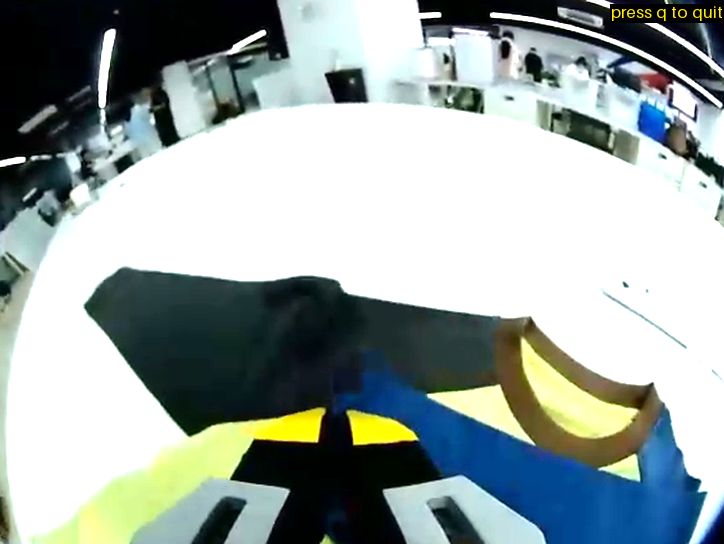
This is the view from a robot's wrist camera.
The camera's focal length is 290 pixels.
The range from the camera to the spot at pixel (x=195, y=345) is 18.9cm.
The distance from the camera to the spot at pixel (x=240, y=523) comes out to 4.1cm.
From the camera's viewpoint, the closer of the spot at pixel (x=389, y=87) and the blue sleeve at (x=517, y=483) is the blue sleeve at (x=517, y=483).
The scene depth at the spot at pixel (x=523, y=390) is 13.7cm.
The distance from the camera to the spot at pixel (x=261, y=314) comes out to 20.7cm.
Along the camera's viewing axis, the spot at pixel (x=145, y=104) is 342.8cm out.
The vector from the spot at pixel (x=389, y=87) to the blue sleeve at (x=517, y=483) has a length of 276.2cm.
